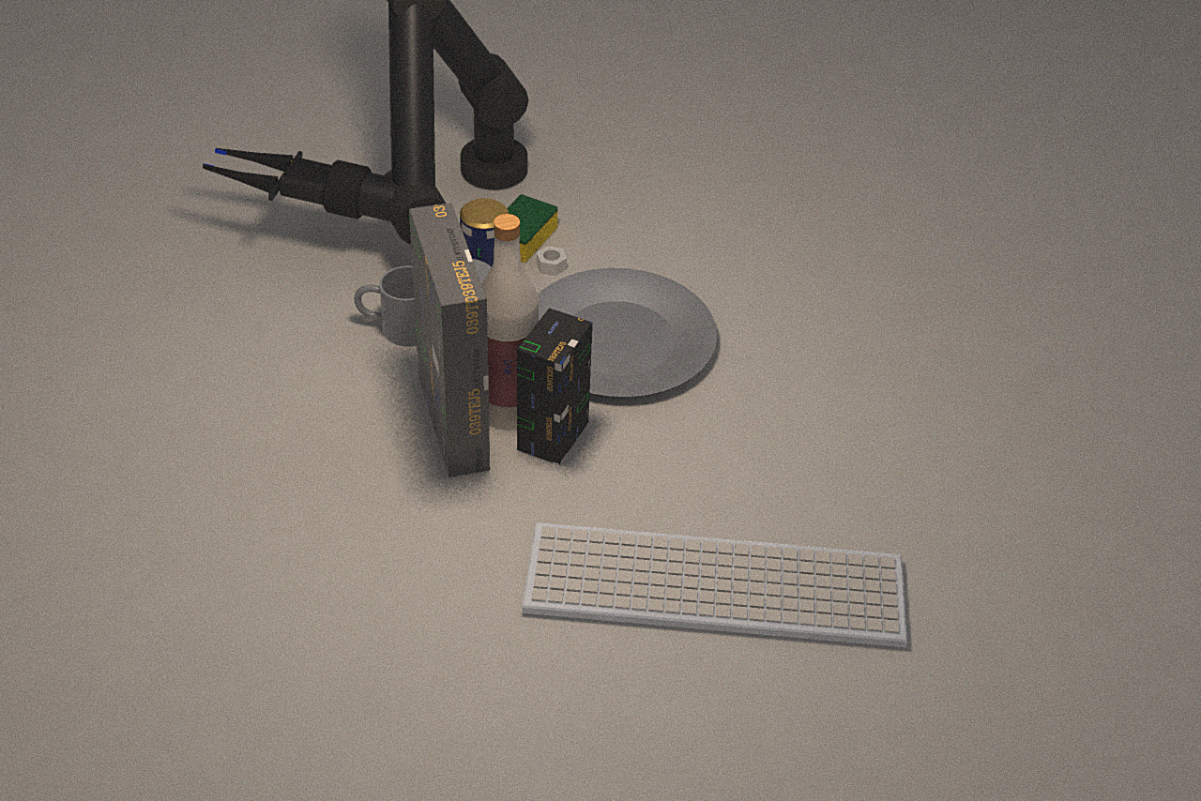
the nut @ (551, 261) depth ... 7.4 ft
the box @ (554, 385) depth estimate ... 6.3 ft
proximity winner the spot at pixel (526, 29) vs the bottle @ (507, 320) ... the bottle @ (507, 320)
camera depth of the keyboard @ (716, 584) ... 6.1 ft
deeper object, the spot at pixel (661, 748) vs the spot at pixel (507, 494) ... the spot at pixel (507, 494)
estimated depth of the spot at pixel (636, 608) ... 5.9 ft
the nut @ (551, 261)–the spot at pixel (633, 570) distance ... 1.9 ft
estimated 3D distance, the keyboard @ (716, 584) to the bottle @ (507, 320) ... 1.3 ft
